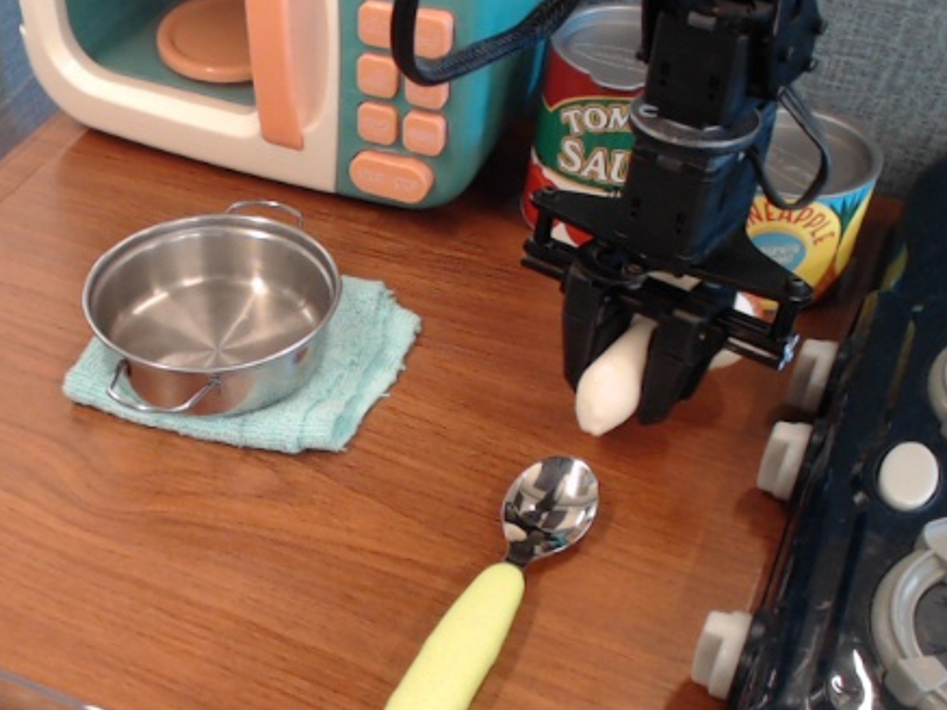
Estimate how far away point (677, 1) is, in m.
0.394
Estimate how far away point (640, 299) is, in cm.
45.8
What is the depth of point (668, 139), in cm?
40.4
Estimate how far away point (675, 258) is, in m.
0.433
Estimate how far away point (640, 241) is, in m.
0.439
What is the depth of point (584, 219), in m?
0.452
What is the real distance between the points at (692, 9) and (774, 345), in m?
0.111
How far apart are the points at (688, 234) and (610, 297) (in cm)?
4.5
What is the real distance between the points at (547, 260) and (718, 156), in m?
0.081
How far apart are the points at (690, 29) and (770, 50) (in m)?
0.024
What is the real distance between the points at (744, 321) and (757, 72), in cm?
8.2
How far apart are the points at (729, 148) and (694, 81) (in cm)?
2.3
